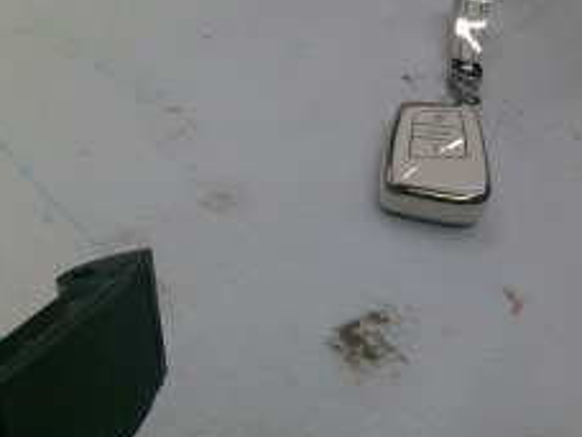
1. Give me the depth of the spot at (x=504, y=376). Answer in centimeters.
Around 15.9 cm.
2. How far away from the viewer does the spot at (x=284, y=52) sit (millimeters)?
The depth is 280 mm.
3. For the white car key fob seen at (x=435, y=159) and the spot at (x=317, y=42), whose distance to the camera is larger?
the spot at (x=317, y=42)
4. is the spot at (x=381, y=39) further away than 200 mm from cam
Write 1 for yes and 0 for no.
1
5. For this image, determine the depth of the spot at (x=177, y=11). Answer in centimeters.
Its depth is about 29.6 cm.
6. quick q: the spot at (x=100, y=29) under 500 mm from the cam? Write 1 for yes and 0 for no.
1
